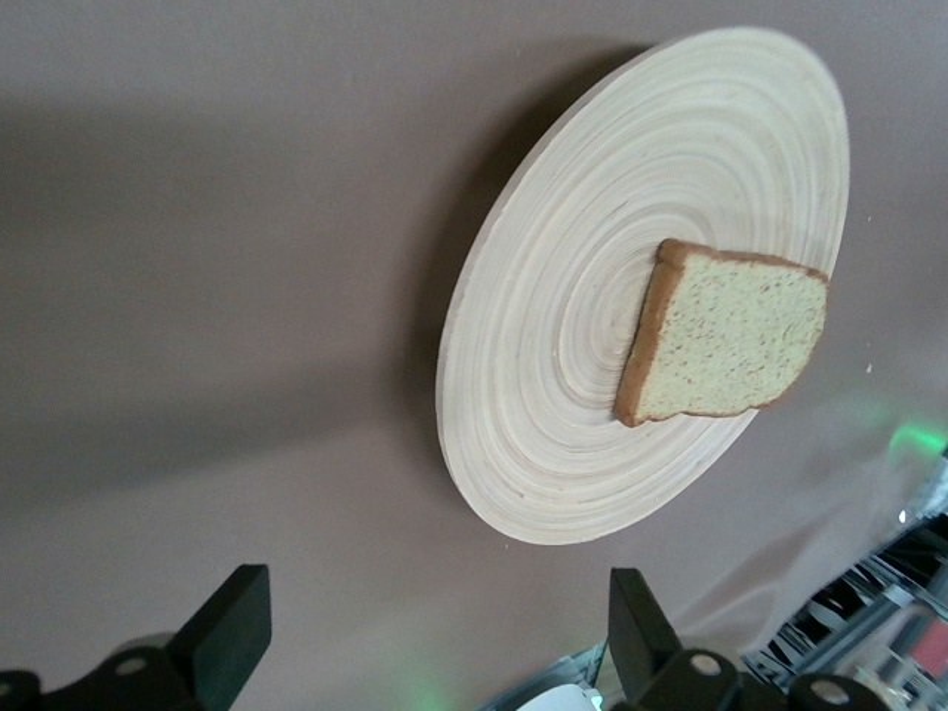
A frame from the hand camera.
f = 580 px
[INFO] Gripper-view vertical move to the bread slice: up
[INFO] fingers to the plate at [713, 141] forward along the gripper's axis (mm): 142
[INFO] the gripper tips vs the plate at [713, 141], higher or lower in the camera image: lower
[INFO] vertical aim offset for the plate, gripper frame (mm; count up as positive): +163
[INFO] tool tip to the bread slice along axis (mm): 192
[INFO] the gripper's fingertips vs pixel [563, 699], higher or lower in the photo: higher
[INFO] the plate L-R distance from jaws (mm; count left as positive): -130
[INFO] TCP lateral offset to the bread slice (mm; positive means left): -163
